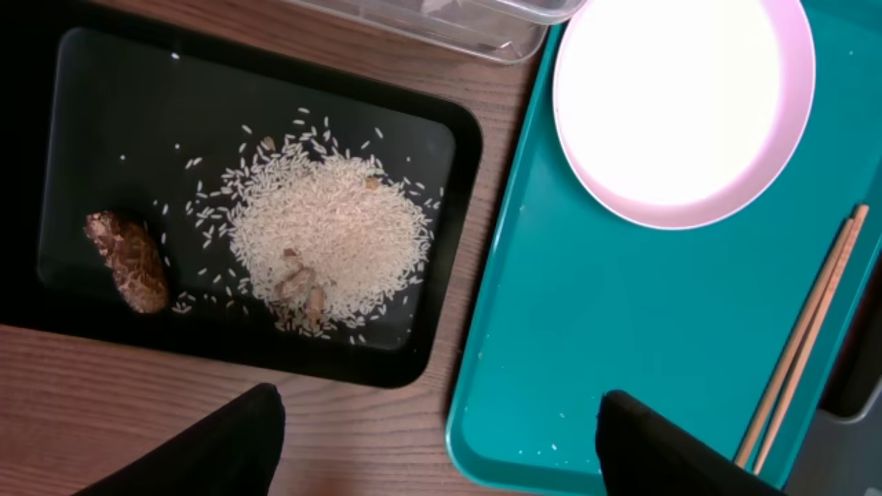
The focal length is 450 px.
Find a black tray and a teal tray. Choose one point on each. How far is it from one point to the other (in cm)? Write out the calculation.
Black tray: at (142, 101), depth ≈ 27.5 cm
Teal tray: at (641, 310), depth ≈ 34.8 cm
Offset in the image plane ≈ 36.9 cm
Depth offset = 34.8 - 27.5 = 7.3 cm
Straight-line distance = √(offset in the image plane² + depth offset²) = √(36.9² + 7.3²) = 37.6 cm
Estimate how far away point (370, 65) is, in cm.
29.1
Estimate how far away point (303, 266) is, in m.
0.30
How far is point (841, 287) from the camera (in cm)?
35.8
